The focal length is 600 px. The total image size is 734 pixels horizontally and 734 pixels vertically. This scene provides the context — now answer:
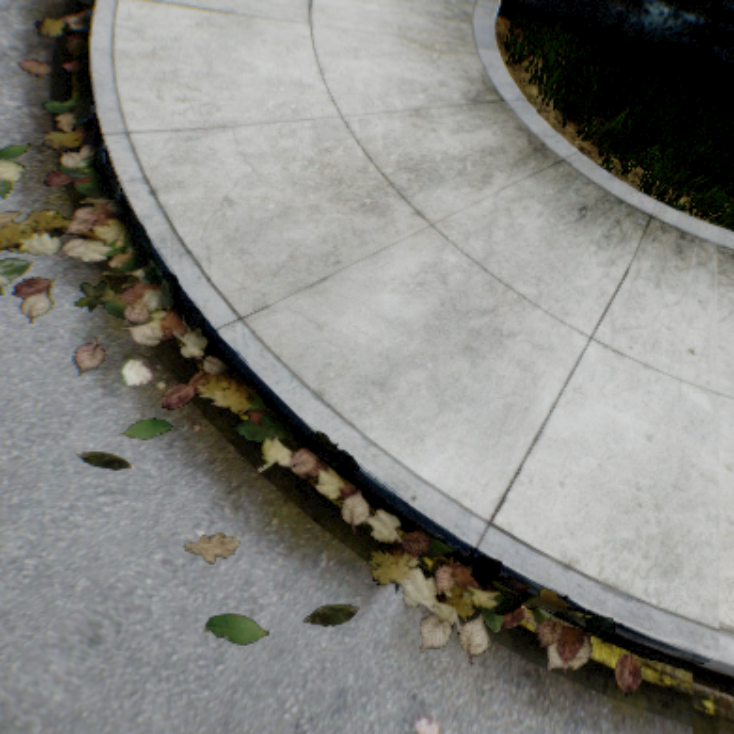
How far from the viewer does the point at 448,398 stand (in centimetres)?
301

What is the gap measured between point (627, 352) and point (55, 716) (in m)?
3.15

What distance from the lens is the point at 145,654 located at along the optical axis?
2397 mm

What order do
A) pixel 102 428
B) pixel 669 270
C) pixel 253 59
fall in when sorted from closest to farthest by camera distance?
1. pixel 102 428
2. pixel 669 270
3. pixel 253 59

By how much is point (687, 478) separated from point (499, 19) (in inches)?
187

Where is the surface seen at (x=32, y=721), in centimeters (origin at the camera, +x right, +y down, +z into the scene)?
(-119, 129, 224)

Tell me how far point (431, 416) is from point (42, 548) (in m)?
1.76

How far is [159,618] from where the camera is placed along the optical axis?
8.12 ft

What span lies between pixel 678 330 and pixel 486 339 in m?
1.25

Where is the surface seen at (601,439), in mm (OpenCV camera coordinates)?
(1215, 377, 2974)

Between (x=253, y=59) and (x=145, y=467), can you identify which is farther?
(x=253, y=59)

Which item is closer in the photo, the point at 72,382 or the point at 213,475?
the point at 213,475

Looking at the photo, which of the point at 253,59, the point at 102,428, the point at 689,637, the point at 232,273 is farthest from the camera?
the point at 253,59

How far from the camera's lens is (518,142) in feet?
14.2

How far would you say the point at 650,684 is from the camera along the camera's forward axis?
2503 mm

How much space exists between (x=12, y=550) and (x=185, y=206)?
6.40ft

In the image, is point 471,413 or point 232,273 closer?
point 471,413

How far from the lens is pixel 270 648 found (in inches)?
96.4

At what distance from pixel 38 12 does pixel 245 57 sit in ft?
5.17

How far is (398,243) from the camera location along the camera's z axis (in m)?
3.59

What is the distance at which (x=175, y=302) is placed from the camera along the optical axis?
3.31m

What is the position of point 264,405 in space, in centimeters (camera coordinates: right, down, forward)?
(-49, 20, 301)

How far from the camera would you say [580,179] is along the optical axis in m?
4.19
